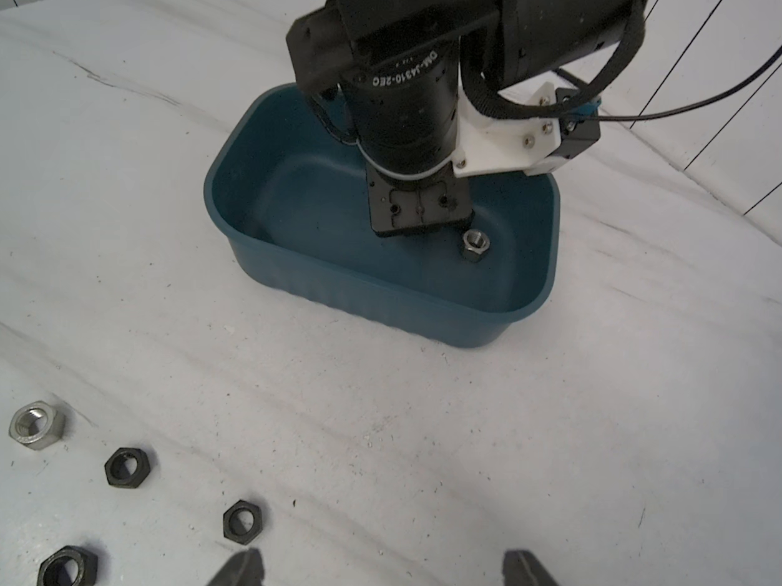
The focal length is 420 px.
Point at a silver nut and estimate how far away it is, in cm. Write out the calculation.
Location: (35, 429)
Edge pixels: (14, 414), (60, 437)
Size in pixels = √((60 − 14)² + (437 − 414)²) = 51 px
Real size ≈ 3.0 cm
Distance = focal length × real size / size in pixels = 420 × 3.0 / 51 = 24.7 cm
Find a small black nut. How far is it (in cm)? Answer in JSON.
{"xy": [239, 533], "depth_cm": 24.5}
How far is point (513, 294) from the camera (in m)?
0.338
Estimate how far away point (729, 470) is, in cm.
30.7
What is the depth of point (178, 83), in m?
0.417
